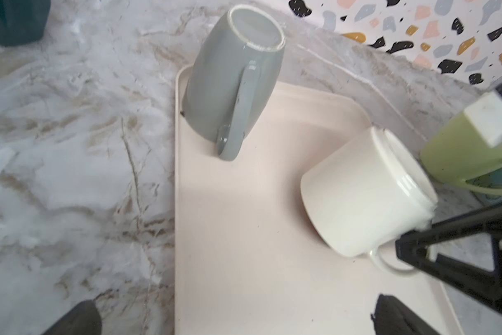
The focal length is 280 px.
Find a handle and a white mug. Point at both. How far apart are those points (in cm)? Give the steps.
Handle: at (232, 132), depth ≈ 23.0 cm
White mug: at (369, 196), depth ≈ 21.2 cm
Difference across the image ≈ 11.5 cm
Depth difference = 23.0 - 21.2 = 1.8 cm
Distance = sqrt(difference across the image^2 + depth difference^2) = sqrt(11.5^2 + 1.8^2) = 11.6 cm
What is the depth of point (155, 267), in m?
0.20
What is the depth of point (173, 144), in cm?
26.2
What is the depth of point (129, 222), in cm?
21.3
